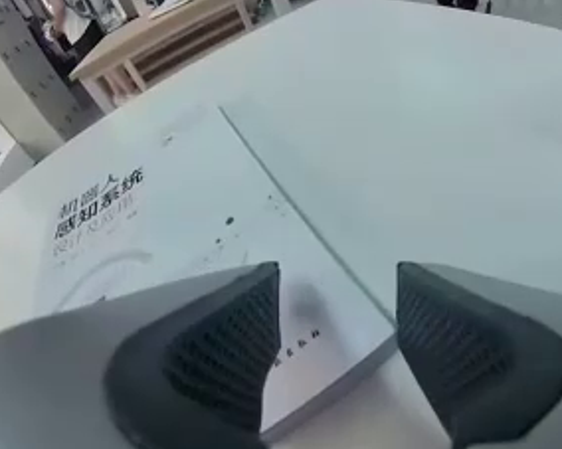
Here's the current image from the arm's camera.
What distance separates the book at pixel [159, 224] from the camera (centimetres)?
The camera is 19.5 centimetres from the book at pixel [159, 224].
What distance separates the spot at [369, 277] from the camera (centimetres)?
The camera is 13.5 centimetres from the spot at [369, 277].
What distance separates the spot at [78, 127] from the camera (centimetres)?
The camera is 299.8 centimetres from the spot at [78, 127].
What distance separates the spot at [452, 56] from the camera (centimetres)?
The camera is 19.0 centimetres from the spot at [452, 56].
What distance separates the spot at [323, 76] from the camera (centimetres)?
The camera is 24.6 centimetres from the spot at [323, 76].
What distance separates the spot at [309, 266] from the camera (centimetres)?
The camera is 13.9 centimetres from the spot at [309, 266].
